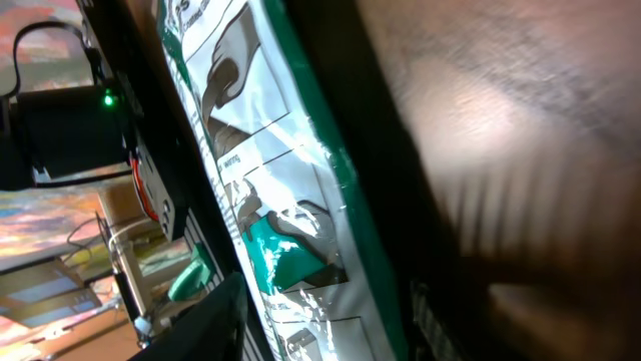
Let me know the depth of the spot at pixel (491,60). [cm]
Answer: 6.6 cm.
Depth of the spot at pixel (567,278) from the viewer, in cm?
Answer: 6.7 cm.
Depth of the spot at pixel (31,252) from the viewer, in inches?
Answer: 47.7 in.
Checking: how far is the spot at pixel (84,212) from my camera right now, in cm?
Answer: 126.8 cm.
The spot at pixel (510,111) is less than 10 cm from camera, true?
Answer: Yes.
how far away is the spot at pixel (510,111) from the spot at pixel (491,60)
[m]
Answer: 0.011 m.
